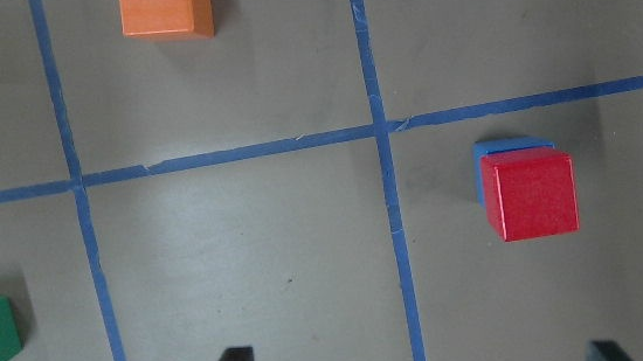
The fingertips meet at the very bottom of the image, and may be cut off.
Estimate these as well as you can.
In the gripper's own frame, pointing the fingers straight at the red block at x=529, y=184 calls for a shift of 8.2 cm to the right and 2.7 cm up.
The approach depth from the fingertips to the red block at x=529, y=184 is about 17.8 cm.
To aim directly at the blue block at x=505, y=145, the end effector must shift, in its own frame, up.
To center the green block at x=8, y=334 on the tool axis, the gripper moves 31.4 cm to the left and 11.0 cm down.
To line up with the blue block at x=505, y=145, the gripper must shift right.
